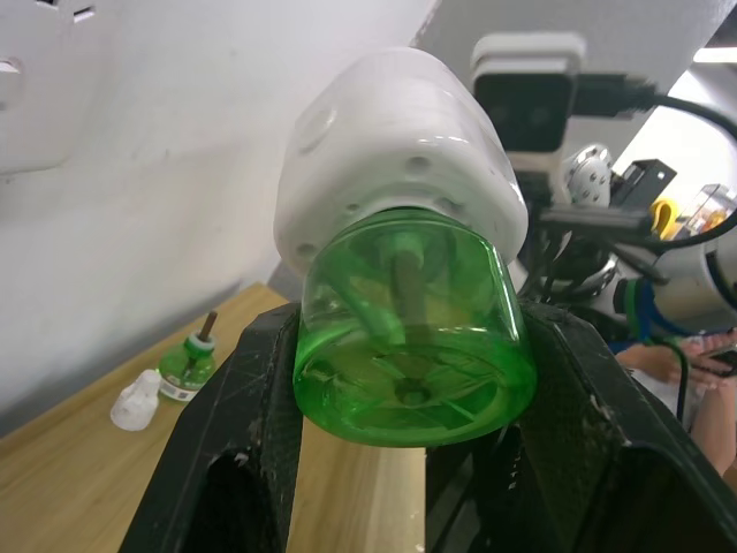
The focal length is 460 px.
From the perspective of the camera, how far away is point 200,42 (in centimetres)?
25.6

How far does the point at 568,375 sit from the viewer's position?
0.221 ft

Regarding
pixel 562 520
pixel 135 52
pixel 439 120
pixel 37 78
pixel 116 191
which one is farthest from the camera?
pixel 116 191

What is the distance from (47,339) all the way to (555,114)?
317 millimetres

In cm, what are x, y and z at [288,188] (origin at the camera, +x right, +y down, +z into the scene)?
(-1.7, -1.9, 10.1)

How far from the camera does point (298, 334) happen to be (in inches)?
3.20

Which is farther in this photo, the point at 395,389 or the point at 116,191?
the point at 116,191

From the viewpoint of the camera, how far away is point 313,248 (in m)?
0.102

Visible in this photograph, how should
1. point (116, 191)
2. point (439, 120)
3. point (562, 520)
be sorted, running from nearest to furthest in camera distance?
point (562, 520), point (439, 120), point (116, 191)

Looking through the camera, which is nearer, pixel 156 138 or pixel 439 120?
pixel 439 120

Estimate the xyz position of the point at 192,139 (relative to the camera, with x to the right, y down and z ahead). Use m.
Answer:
(-0.118, -0.092, 0.308)

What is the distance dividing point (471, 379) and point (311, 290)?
0.032m

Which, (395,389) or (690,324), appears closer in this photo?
(395,389)

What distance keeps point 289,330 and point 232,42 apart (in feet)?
0.869

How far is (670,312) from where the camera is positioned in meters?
0.316

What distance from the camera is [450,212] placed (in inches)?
3.87

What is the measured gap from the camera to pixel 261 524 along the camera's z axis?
63 mm

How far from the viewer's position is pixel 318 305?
8.0cm

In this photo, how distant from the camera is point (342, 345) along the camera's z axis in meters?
0.071

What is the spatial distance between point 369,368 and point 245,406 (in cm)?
2.1

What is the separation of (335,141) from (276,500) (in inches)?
2.68

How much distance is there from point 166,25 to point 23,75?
0.310ft

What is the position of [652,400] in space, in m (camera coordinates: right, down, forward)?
(0.039, 0.017, 0.062)
